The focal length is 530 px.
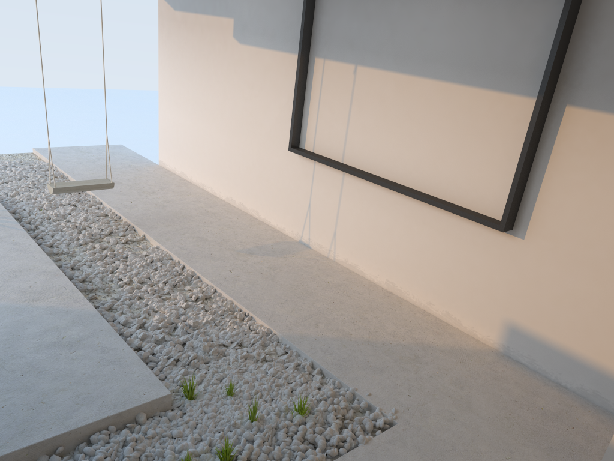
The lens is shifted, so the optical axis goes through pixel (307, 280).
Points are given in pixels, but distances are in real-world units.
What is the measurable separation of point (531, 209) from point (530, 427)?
118 centimetres

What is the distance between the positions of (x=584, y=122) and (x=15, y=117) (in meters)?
11.2

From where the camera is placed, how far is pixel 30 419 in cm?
222

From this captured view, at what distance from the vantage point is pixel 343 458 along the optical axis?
7.59 ft

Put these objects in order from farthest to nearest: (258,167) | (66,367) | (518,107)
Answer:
(258,167) > (518,107) > (66,367)

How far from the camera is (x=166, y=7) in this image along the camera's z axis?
542 centimetres

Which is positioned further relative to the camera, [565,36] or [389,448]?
[565,36]

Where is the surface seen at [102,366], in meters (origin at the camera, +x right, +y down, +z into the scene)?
(-1.00, 0.42, 2.60)

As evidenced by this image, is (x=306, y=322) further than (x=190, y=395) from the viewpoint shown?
Yes

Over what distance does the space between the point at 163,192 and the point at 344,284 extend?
2.43m

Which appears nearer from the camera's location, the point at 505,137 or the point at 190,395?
the point at 190,395

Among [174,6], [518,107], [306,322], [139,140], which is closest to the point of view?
[518,107]

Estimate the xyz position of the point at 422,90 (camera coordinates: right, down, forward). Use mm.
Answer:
(723, -1186, 3315)

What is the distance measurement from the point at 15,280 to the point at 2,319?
0.48m

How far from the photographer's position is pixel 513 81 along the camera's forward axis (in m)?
2.87

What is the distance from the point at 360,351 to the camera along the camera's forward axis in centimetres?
311

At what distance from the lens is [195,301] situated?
3525mm

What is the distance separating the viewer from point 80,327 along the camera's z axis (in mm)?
2881

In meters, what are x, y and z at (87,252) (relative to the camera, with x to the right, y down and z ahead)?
(-1.62, -0.21, 3.91)

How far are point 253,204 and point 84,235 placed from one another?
1512 millimetres

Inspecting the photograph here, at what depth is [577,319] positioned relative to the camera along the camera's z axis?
2.89 m

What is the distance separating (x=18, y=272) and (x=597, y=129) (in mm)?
3424

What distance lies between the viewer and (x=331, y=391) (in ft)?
8.92
